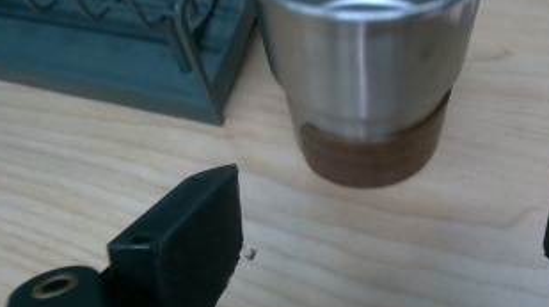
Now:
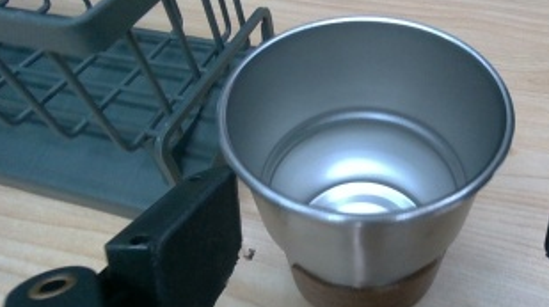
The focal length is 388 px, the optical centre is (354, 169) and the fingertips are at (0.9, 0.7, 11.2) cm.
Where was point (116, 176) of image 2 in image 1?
[137, 68]
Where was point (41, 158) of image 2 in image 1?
[65, 55]
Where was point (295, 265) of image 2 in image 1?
[304, 125]
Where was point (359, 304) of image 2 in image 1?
[363, 160]
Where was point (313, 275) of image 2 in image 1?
[321, 130]
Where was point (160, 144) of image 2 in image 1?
[179, 13]
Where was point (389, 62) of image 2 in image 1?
out of view
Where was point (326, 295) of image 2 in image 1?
[331, 151]
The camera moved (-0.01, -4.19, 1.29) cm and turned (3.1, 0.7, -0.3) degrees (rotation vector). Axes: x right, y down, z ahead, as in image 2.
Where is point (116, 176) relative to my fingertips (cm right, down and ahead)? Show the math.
Same point in image 1: (137, 68)
Lens distortion: small
Corrected for the turn = (137, 68) rotated by (-3.1, -0.7, 0.3) degrees = (134, 88)
Disparity in y = 88 - 176 = -88 px
Pixels from centre = 88 - 169 = -81 px
Depth = (focal length * move down - pixels from centre * move ahead) / disparity = (388 * (-4.19) - (-81) * 1.29) / (-88) = (-1625.72 - (-104.49)) / (-88) = -1521.23 / (-88) = 17.3 cm
Right of the camera = (x - centre x) * depth / focal length = (116 - 354) * 17.3 / 388 = -10.6 cm
Down from the camera = (y - centre y) * depth / focal length = (176 - 169) * 17.3 / 388 = 0.3 cm
Offset = (right, down, depth) - fingertips = (-10.6, 0.3, 17.3) - (0.9, 0.7, 11.2) = (-11.5, -0.4, 6.1) cm
Between the fingers? no
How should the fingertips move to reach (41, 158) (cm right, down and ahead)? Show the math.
Same point in image 1: (65, 55)
Lens distortion: small
Corrected for the turn = (65, 55) rotated by (-3.1, -0.7, 0.3) degrees = (62, 75)
Disparity in y = 75 - 158 = -83 px
Pixels from centre = 75 - 169 = -94 px
Depth = (focal length * move down - pixels from centre * move ahead) / disparity = (388 * (-4.19) - (-94) * 1.29) / (-83) = (-1625.72 - (-121.26)) / (-83) = -1504.46 / (-83) = 18.1 cm
Right of the camera ~ -14.8 cm
Down from the camera ~ -0.5 cm
Offset = (right, down, depth) - fingertips = (-14.8, -0.5, 18.1) - (0.9, 0.7, 11.2) = (-15.7, -1.2, 6.9) cm
Between the fingers? no
